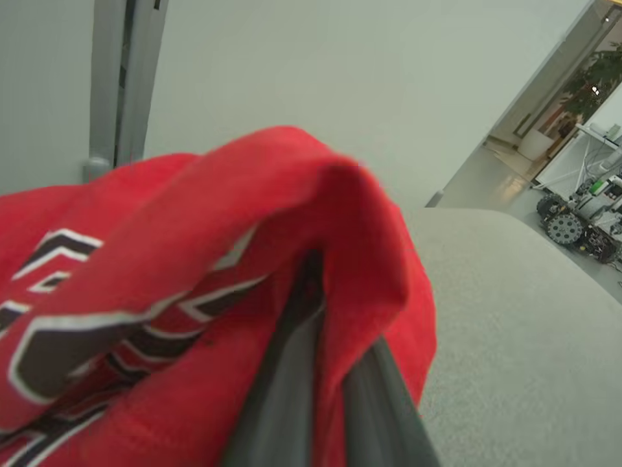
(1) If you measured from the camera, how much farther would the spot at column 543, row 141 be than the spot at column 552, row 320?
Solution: 317.8 cm
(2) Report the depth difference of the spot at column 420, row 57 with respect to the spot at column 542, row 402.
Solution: 36.9 cm
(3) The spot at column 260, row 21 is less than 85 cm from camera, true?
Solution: yes
